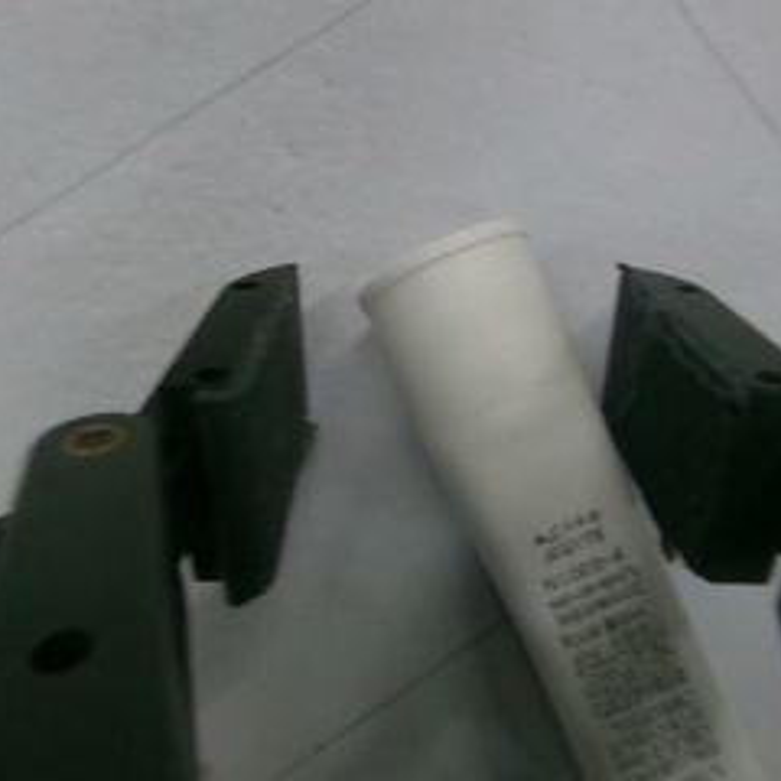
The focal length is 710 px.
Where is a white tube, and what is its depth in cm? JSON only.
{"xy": [460, 310], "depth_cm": 8.5}
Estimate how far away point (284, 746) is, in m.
0.101
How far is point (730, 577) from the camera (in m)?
0.079
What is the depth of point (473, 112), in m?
0.109
